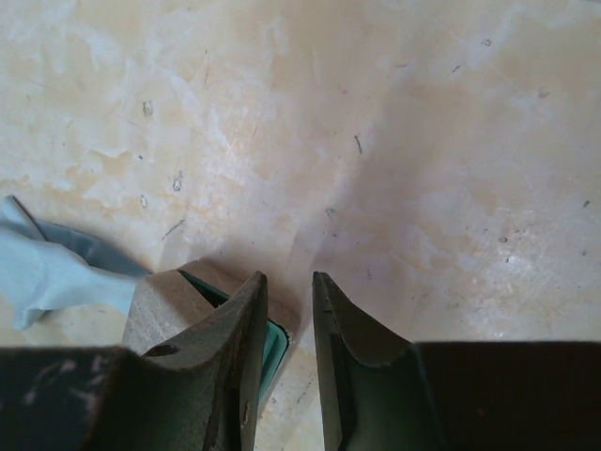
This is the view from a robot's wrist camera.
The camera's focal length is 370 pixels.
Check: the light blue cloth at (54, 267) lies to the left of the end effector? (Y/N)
Y
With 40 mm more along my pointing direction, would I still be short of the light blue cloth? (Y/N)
N
